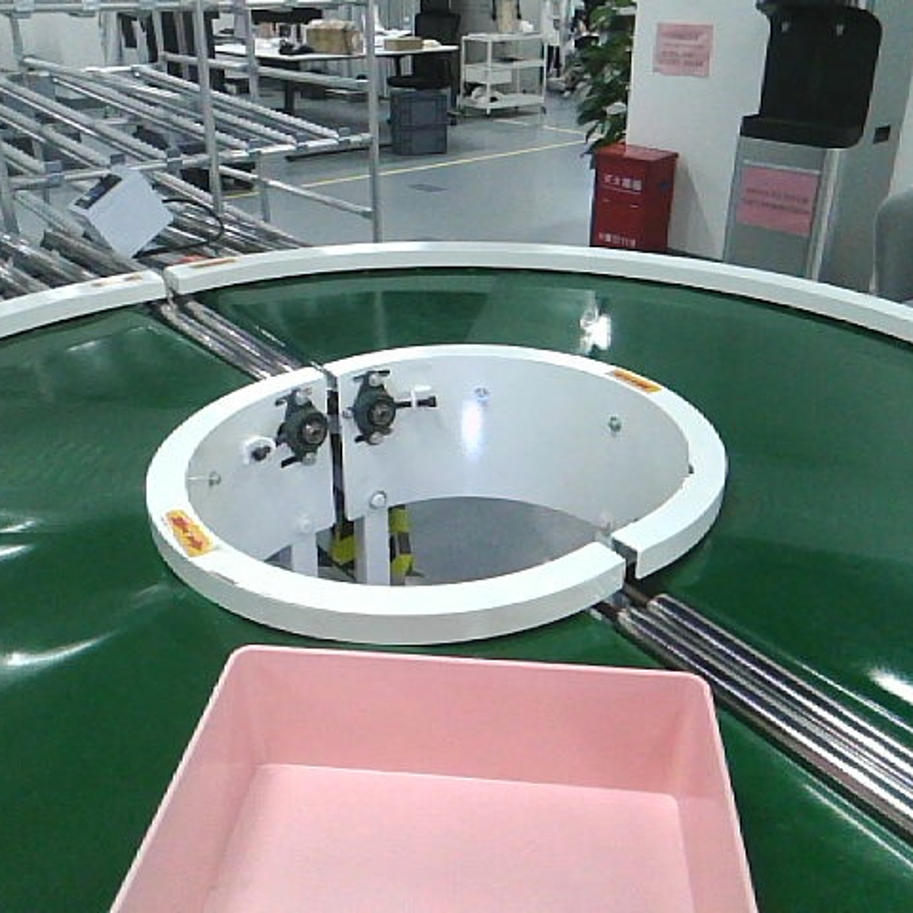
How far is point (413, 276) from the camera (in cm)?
179.3
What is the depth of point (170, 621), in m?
0.833
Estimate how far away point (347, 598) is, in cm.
80.7
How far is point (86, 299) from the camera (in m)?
1.548
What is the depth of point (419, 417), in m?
1.328
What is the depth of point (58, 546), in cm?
94.9
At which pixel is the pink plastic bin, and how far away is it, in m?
(297, 757), 0.678 m
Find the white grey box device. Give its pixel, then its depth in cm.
(124, 208), 199.1 cm
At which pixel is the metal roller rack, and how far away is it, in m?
(4, 151), 2.183 m
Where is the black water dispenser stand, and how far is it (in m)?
(809, 175), 3.283 m
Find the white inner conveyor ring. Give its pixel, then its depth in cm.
(388, 493), 136.1 cm
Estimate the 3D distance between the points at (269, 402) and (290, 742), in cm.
58.4
